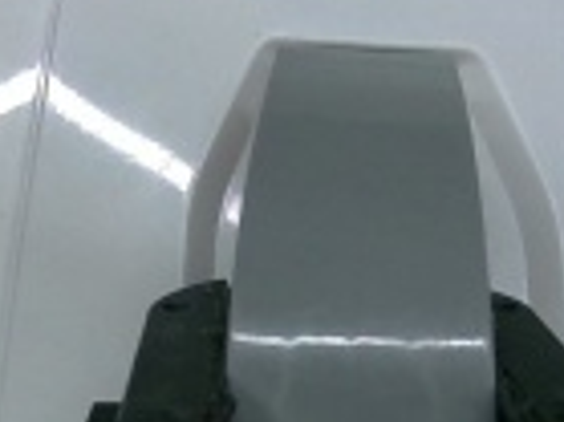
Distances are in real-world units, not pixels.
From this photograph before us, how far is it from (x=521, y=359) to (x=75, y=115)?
81 millimetres

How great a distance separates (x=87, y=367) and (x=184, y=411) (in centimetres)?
5.1

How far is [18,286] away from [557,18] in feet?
0.318

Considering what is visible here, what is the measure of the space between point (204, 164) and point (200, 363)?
2.27 inches

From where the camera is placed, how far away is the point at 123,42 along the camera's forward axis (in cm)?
14.2

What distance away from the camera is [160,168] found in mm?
134

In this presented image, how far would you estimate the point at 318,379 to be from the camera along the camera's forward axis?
7.7cm

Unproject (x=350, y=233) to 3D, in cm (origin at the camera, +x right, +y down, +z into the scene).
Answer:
(0.7, 0.2, 8.6)

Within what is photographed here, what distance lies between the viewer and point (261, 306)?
8.0 centimetres

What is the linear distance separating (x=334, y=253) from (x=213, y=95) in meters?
0.061

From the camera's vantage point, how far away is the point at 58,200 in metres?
0.130

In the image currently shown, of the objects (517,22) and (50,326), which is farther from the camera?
(517,22)

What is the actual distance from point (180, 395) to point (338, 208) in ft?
0.084

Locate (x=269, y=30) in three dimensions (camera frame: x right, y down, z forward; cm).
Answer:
(-0.2, -2.9, 14.5)

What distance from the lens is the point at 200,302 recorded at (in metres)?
0.095

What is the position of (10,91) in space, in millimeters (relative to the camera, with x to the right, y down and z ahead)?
(-42, -18, 137)

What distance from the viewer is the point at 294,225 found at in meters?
0.087

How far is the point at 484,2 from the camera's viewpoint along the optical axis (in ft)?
0.496

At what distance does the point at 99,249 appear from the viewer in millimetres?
127
